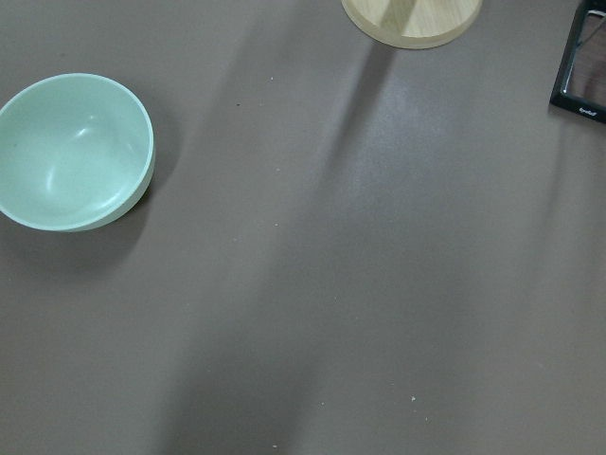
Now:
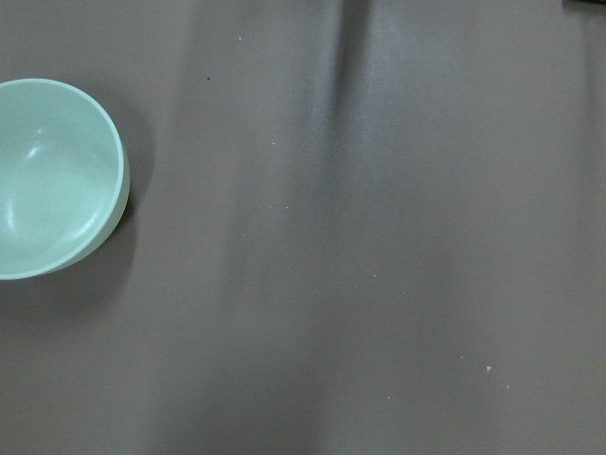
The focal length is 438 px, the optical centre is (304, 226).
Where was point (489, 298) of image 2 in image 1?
[428, 339]
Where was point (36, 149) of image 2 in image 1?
[84, 130]
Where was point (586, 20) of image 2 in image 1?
[565, 125]
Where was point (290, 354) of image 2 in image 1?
[248, 347]
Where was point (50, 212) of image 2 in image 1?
[82, 184]
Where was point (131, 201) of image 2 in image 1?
[149, 190]
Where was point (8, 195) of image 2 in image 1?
[52, 162]
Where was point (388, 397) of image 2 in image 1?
[322, 403]
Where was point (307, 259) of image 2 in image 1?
[282, 271]
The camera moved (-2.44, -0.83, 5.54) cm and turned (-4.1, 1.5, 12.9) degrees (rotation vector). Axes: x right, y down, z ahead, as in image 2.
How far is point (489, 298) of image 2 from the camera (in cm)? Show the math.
Match in image 1: (428, 339)
Lens distortion: small
With the camera's turn undone = (428, 339) rotated by (4.1, -1.5, -12.9) degrees = (432, 277)
Disparity in x = 432 - 489 = -57 px
Pixels from centre = 432 - 304 = 128 px
Depth = (focal length * move right - pixels from centre * move ahead) / disparity = (438 * (-2.44) - 128 * 5.54) / (-57) = (-1068.72 - 709.12) / (-57) = -1777.84 / (-57) = 31.2 cm
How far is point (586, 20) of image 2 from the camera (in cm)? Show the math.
Match in image 1: (565, 125)
Lens distortion: small
With the camera's turn undone = (565, 125) rotated by (4.1, -1.5, -12.9) degrees = (523, 38)
Disparity in x = 523 - 586 = -63 px
Pixels from centre = 523 - 304 = 219 px
Depth = (focal length * move right - pixels from centre * move ahead) / disparity = (438 * (-2.44) - 219 * 5.54) / (-63) = (-1068.72 - 1213.26) / (-63) = -2281.98 / (-63) = 36.2 cm
